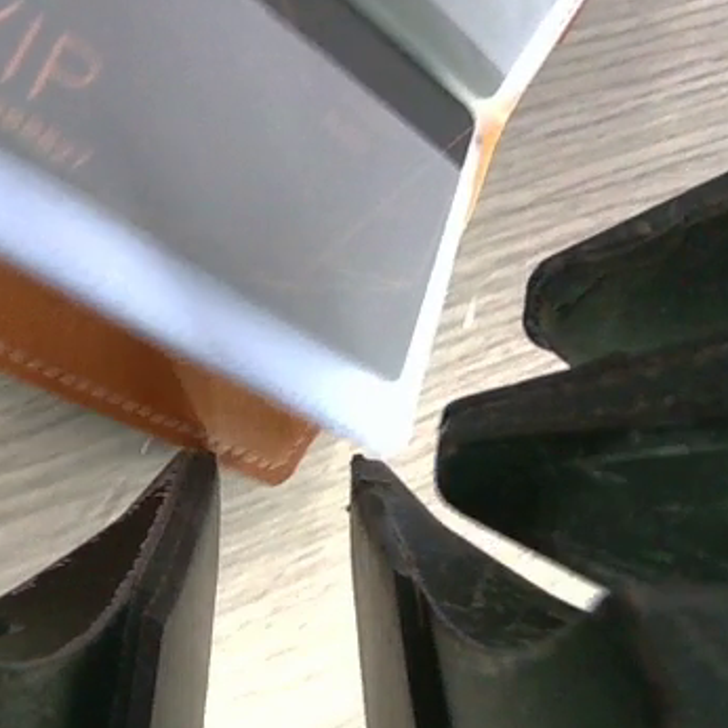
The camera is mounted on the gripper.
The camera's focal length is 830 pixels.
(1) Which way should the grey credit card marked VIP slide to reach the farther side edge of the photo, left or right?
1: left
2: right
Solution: 2
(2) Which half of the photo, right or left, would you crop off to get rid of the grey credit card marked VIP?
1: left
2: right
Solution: 1
